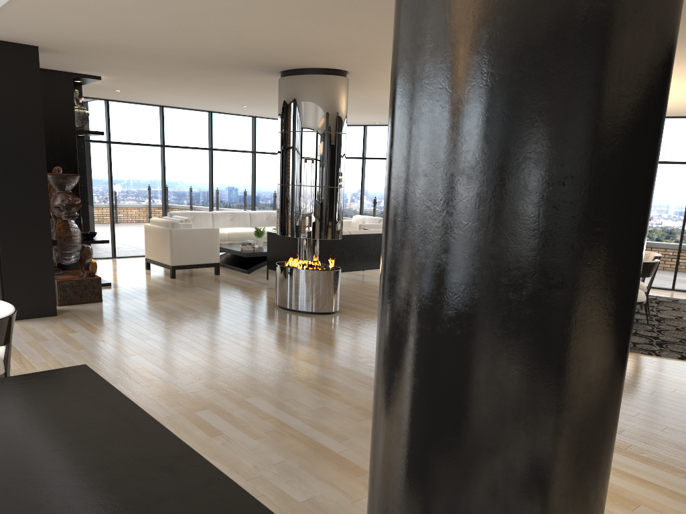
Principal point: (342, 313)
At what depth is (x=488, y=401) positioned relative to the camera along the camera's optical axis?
1907 mm

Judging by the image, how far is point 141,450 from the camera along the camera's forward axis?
114 cm

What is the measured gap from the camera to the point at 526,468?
1.95m

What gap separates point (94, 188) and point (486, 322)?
9973 mm

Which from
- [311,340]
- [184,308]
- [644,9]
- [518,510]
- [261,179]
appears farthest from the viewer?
[261,179]

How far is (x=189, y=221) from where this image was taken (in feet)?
34.7

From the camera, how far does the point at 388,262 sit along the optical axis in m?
2.02

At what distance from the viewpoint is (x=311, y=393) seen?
14.6 feet

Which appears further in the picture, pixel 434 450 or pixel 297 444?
pixel 297 444

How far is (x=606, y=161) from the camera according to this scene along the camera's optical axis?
5.73ft

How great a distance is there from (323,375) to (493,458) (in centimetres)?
299

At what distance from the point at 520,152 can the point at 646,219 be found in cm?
51

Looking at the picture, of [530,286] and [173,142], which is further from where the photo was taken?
[173,142]

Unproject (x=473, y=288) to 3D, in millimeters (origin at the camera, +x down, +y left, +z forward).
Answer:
(-77, -408, 1844)

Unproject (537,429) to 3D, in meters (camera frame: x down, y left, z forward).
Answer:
(0.38, -0.63, 1.92)

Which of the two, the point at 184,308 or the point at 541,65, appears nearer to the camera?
the point at 541,65

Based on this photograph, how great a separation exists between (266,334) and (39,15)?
10.9ft

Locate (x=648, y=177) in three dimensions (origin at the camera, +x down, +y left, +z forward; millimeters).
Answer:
(-425, -951, 1839)

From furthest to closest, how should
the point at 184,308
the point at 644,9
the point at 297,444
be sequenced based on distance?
1. the point at 184,308
2. the point at 297,444
3. the point at 644,9

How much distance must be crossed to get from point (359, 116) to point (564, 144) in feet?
32.8

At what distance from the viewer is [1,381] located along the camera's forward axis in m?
1.47

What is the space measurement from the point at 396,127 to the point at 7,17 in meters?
4.39

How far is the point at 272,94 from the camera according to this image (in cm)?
866
